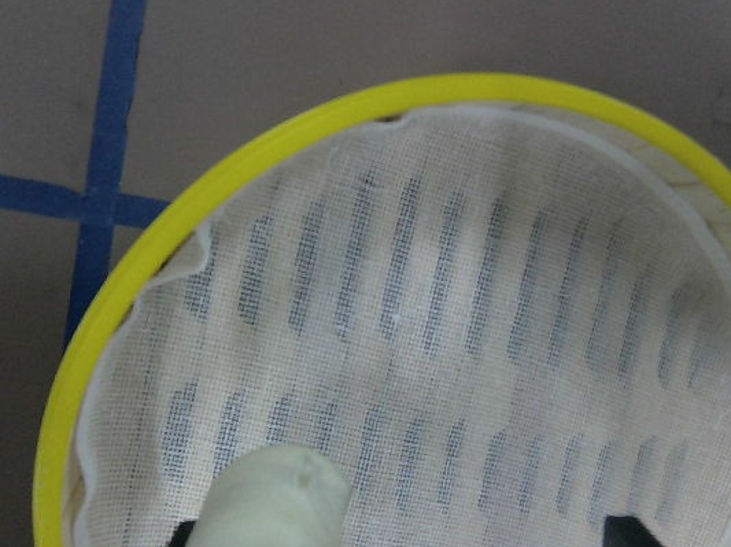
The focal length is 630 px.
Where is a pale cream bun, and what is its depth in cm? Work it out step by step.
Location: (266, 536)
Edges: (188, 538), (342, 538)
Size in the image = 342 - 188 = 154 px
Physical size ~ 3.2 cm
Depth = focal length * physical size / size in the image = 630 * 3.2 / 154 = 13.1 cm
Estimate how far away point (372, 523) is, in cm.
20.4
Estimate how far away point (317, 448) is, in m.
0.197
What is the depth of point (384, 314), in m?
0.196
